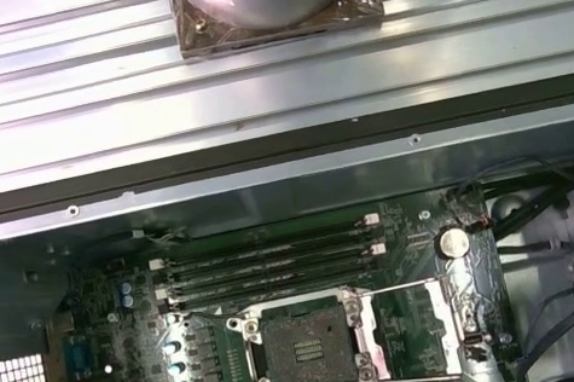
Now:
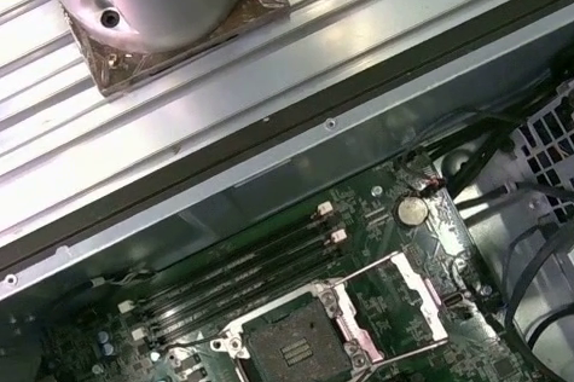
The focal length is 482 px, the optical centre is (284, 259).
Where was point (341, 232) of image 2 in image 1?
[381, 246]
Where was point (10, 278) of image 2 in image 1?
[72, 209]
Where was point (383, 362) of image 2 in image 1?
[389, 381]
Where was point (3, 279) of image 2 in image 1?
[65, 209]
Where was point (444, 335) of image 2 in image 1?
[458, 370]
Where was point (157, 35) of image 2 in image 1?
[250, 11]
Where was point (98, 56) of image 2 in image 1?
[187, 17]
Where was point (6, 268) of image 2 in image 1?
[70, 199]
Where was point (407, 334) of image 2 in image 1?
[419, 360]
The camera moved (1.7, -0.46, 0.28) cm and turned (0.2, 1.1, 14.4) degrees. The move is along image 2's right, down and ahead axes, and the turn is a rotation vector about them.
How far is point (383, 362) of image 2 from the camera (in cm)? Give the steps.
Same point in image 1: (389, 381)
Lens distortion: small
Without the rotation = (389, 381) rotated by (-0.2, -1.1, -14.4) degrees = (407, 354)
Parallax in x = 407 − 383 = 24 px
Pixels from centre = 407 − 284 = 123 px
Depth = (focal length × move right − pixels from centre × move ahead) ÷ parallax = (482 × 1.7 − 123 × 0.28) ÷ 24 = (819.4 − 34.44) ÷ 24 = 784.96 ÷ 24 = 32.7 cm
